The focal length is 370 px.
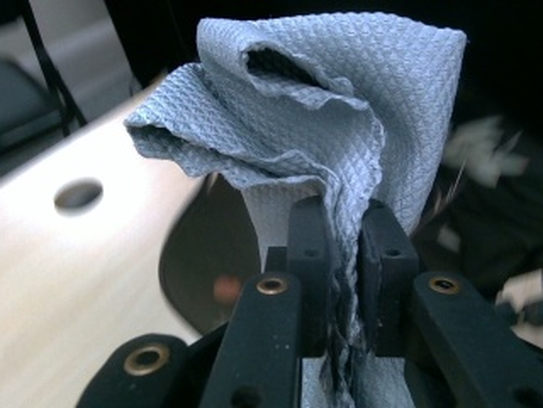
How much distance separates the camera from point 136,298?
33.3 centimetres

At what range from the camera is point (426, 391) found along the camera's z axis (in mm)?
65

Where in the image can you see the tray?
[197, 262]

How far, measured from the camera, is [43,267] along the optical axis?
356mm

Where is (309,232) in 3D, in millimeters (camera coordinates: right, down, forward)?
(9, 6, 84)

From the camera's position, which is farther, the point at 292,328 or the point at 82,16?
the point at 82,16

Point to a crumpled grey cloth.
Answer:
(324,109)

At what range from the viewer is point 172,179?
1.391ft

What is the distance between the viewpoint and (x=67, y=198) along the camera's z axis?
410 millimetres

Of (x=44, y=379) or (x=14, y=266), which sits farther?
(x=14, y=266)

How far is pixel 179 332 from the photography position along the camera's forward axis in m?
0.31

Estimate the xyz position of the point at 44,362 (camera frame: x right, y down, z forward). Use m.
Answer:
(-0.176, 0.124, 0.302)

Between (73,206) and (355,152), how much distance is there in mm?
384

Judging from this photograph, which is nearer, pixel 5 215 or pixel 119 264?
pixel 119 264

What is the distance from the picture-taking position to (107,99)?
163.4cm

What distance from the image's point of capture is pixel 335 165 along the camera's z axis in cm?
9.6

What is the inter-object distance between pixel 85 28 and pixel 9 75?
0.72m

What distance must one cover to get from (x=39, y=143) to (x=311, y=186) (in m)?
1.00

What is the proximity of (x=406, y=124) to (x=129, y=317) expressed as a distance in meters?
0.30
